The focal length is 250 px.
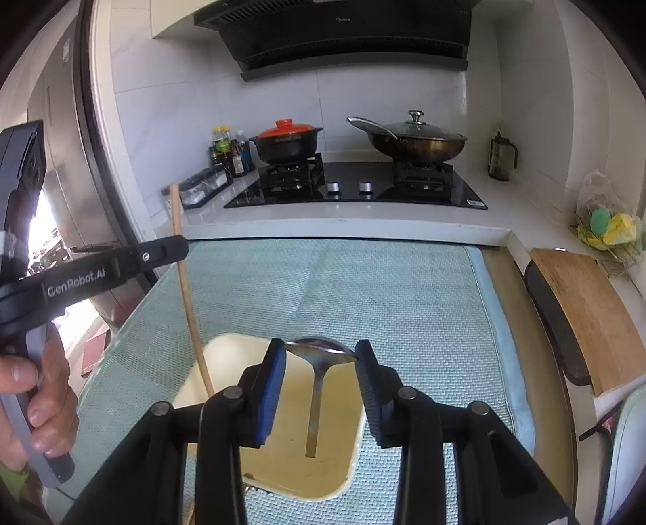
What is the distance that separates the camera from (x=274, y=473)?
0.707 ft

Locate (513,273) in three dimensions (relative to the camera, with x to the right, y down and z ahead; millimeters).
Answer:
(416, -14, 411)

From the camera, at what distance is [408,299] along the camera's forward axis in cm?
40.1

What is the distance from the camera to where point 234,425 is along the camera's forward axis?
0.064 m

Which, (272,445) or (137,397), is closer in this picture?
(272,445)

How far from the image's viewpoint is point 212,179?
2.633ft

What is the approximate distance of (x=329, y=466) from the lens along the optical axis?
21.7 cm

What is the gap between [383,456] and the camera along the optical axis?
0.724 feet

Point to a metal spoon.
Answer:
(317, 380)

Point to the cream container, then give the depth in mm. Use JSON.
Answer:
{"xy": [282, 456], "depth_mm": 232}

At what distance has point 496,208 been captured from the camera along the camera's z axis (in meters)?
0.517

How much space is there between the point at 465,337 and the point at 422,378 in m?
0.102

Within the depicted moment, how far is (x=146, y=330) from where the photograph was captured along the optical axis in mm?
413

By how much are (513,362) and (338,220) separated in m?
0.442

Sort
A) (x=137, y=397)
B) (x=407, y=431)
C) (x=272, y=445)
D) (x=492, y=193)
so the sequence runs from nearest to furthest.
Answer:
(x=407, y=431) → (x=272, y=445) → (x=137, y=397) → (x=492, y=193)

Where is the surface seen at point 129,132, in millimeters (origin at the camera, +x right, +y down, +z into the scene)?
(-573, -444, 483)

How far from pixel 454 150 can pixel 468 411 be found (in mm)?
710

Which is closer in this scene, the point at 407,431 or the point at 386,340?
the point at 407,431

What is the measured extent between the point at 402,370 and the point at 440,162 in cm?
60.0

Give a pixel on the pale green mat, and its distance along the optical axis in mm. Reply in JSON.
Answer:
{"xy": [403, 291], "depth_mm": 418}
